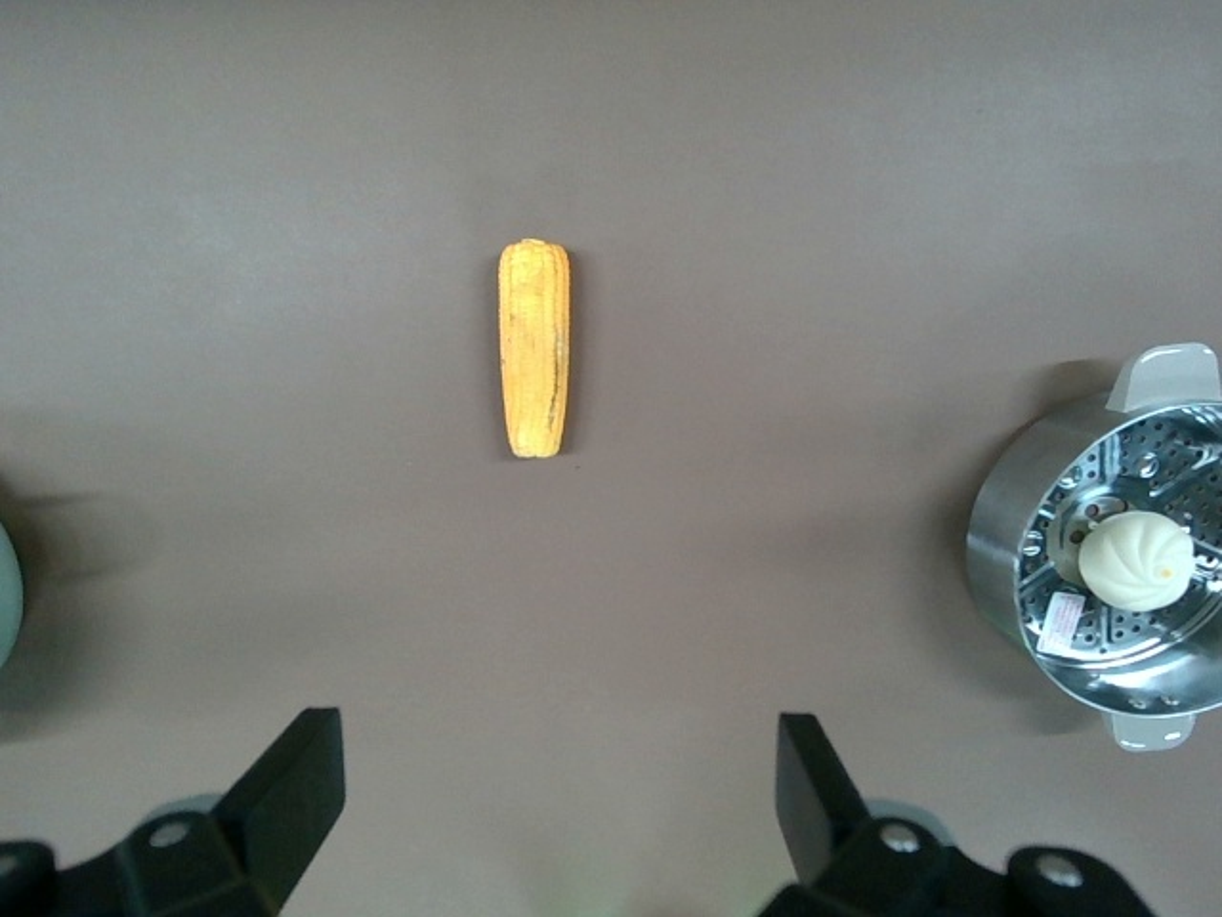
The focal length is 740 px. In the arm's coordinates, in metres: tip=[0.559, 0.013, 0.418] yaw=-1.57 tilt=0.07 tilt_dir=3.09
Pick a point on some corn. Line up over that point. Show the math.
Corn: pixel (531, 266)
Where the gripper would land: (598, 436)
Gap right in the picture ≈ -0.043 m
Gap up in the picture ≈ 0.126 m
Picture right, in the arm's axes = (cos(yaw), sin(yaw)) = (cos(-1.57), sin(-1.57)) = (0.001, -1.000)
Picture up, in the arm's axes = (-sin(yaw), cos(yaw)) = (1.000, 0.001)
Move = gap right * picture right + gap up * picture up = -0.043 * (0.001, -1.000) + 0.126 * (1.000, 0.001) = (0.126, 0.043) m
Target = tip + move = (0.559, 0.013) + (0.126, 0.043) = (0.685, 0.056) m
Length of the move = sqrt(0.126^2 + 0.043^2) = 0.133 m
Lined up to begin with (within 0.02 m)? 0.133 >= 0.02, so no
